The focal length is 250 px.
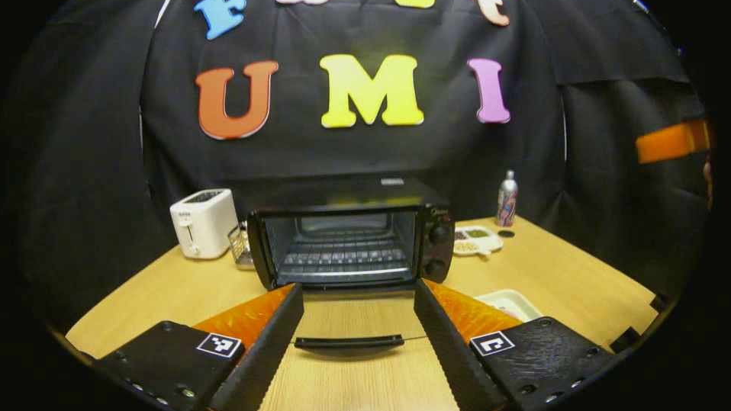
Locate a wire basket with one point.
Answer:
[240,244]

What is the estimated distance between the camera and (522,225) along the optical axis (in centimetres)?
62.8

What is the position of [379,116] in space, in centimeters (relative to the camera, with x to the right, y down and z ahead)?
(4.6, -31.5, 71.3)

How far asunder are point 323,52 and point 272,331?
835 mm

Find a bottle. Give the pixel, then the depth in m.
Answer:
(507, 199), 0.602 m

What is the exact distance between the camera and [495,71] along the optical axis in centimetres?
67.4

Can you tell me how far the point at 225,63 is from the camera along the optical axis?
0.595 meters

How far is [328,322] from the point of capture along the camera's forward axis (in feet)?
1.108

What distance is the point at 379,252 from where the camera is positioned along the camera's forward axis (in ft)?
1.564

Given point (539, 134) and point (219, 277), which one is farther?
point (539, 134)

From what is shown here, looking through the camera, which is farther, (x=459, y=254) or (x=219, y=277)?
(x=459, y=254)

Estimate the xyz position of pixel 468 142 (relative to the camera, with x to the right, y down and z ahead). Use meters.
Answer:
(0.353, -0.238, 0.754)

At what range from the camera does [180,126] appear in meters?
0.623

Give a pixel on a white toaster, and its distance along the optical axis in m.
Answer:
(203, 222), 0.457 m

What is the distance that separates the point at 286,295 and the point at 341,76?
2.433ft

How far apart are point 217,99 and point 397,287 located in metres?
0.806

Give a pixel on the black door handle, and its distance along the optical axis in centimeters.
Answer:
(348, 342), 26.0 centimeters

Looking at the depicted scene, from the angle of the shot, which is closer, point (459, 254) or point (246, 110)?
point (459, 254)

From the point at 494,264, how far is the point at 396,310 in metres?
0.250

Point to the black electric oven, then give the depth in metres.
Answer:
(352, 236), 0.549 metres

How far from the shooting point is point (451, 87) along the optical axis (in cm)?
69.8

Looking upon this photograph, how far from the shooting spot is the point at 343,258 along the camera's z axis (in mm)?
457
